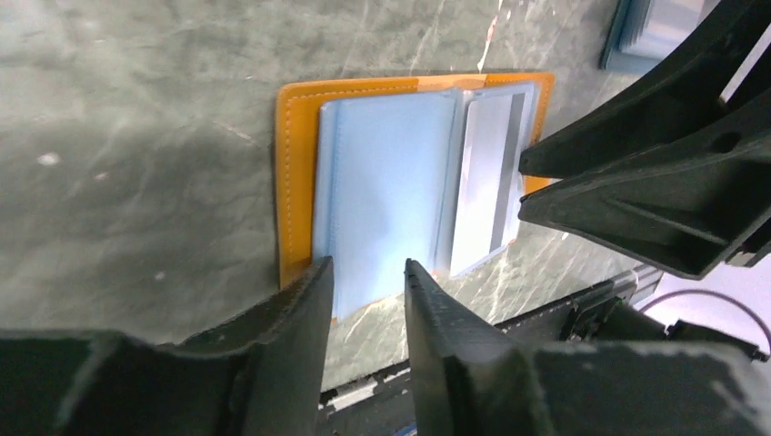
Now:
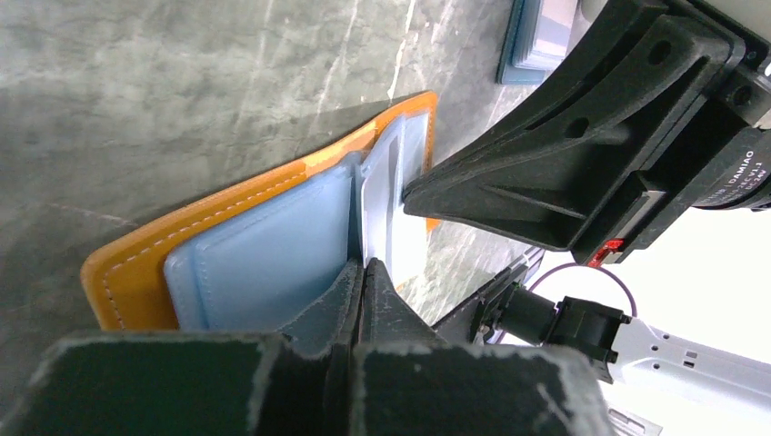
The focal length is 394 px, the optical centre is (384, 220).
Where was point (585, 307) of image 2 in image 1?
[703, 334]
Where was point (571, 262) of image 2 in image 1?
[695, 289]
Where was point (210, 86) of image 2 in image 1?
[323, 42]
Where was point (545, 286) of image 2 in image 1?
[656, 310]
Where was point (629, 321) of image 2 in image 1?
[765, 359]
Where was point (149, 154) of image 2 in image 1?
[274, 91]
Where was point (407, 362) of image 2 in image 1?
on the gripper
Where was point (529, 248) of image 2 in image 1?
[641, 265]
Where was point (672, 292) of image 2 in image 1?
out of view
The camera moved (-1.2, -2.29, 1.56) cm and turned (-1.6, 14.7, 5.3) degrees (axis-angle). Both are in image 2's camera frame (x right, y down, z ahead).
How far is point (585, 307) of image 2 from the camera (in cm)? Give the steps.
Match in image 1: (703, 334)
Lens distortion: small
Without the rotation = (703, 334) rotated by (1.6, -14.7, -5.3) degrees = (567, 285)
Shift in y = 285 - 307 = -22 px
Pixels from centre = 285 - 220 = 65 px
Depth = (focal length × move down - pixels from centre × move ahead) / shift = (394 × (-2.29) - 65 × 1.56) / (-22) = (-902.26 - 101.4) / (-22) = -1003.66 / (-22) = 45.6 cm
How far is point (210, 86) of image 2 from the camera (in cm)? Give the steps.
Match in image 1: (323, 42)
Lens distortion: small
Without the rotation = (323, 42) rotated by (1.6, -14.7, -5.3) degrees = (192, 25)
Shift in y = 25 - 86 = -61 px
Pixels from centre = 25 - 220 = -195 px
Depth = (focal length × move down - pixels from centre × move ahead) / shift = (394 × (-2.29) - (-195) × 1.56) / (-61) = (-902.26 - (-304.2)) / (-61) = -598.06 / (-61) = 9.8 cm
